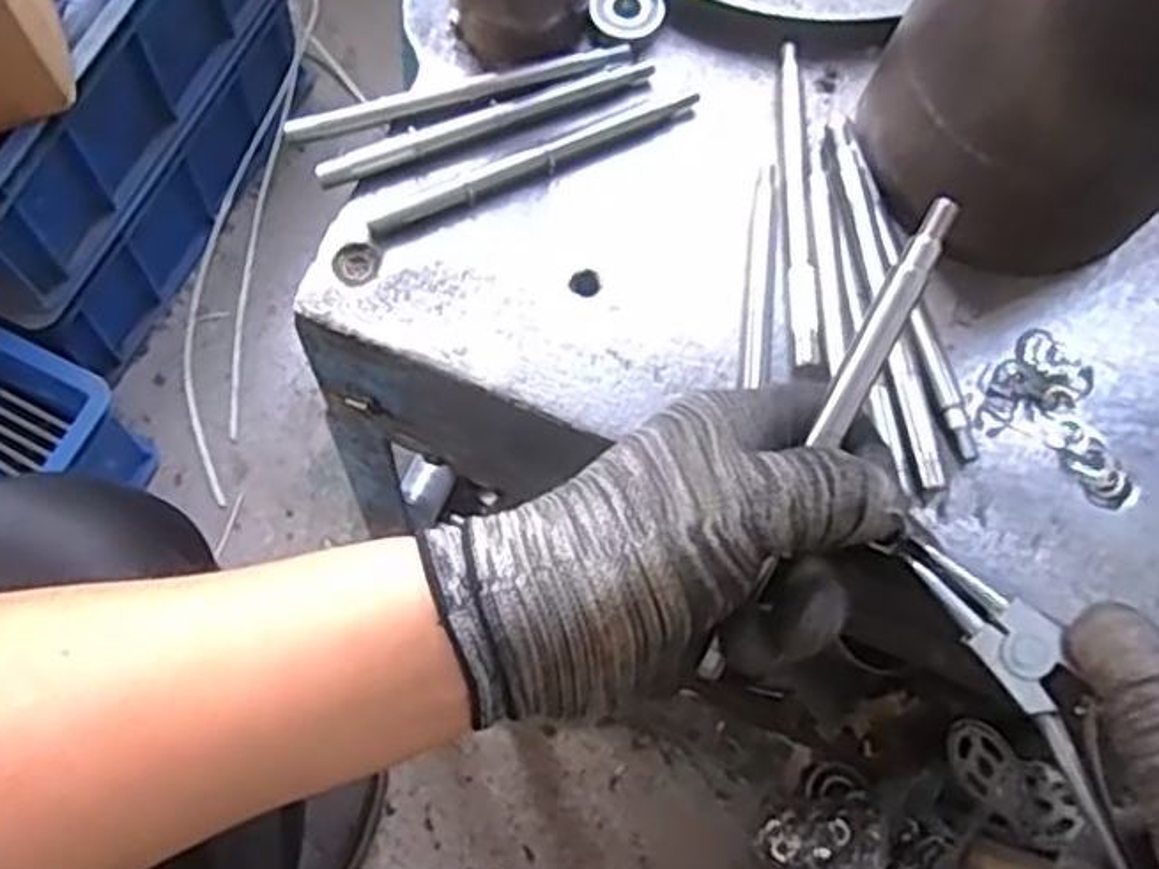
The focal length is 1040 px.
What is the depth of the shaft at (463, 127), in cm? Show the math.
Endpoints: (316, 180), (653, 71)
True span ≈ 16.4 cm
Span in pixels = √((653 - 316)² + (180 - 71)²) = 354 px
Distance = focal length · true span / span in pixels = 1040 · 16.4 / 354 = 48.2 cm
